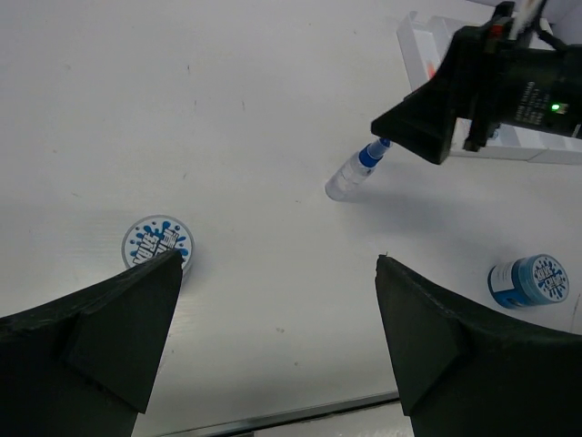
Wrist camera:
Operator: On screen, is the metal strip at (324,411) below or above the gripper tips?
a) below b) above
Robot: a)
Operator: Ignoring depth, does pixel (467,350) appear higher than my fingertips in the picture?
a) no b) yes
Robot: a)
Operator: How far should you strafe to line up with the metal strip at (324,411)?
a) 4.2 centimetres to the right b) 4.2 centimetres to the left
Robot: a)
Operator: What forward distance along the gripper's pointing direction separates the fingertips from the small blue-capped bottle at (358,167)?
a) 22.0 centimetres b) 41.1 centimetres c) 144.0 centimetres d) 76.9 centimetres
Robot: a)
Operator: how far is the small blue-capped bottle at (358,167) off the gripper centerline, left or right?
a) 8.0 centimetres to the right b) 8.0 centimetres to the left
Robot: a)
